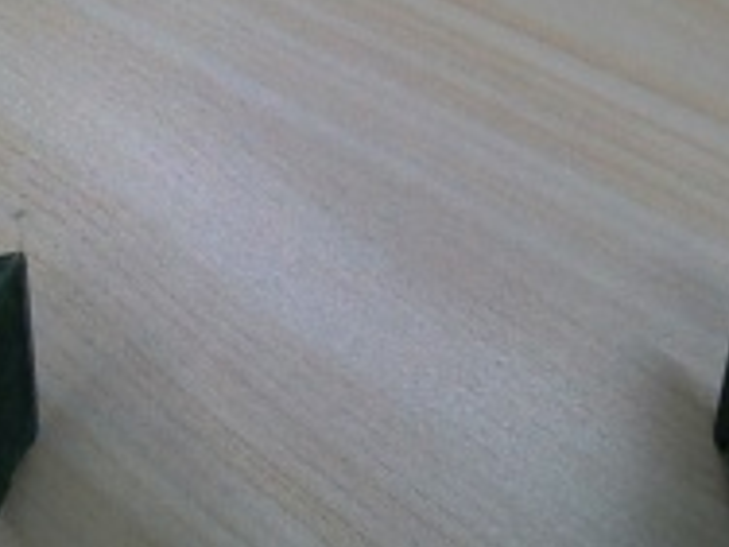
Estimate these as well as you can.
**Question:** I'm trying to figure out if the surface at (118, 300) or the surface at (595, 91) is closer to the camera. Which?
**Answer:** surface at (118, 300)

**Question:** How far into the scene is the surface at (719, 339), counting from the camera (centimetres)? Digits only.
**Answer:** 11.2

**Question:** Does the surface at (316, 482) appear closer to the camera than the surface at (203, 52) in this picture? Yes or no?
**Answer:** yes

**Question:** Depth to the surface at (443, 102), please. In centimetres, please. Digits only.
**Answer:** 12.6

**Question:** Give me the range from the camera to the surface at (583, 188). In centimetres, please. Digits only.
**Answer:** 12.1

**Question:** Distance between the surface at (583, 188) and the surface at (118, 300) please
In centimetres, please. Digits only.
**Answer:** 6.6

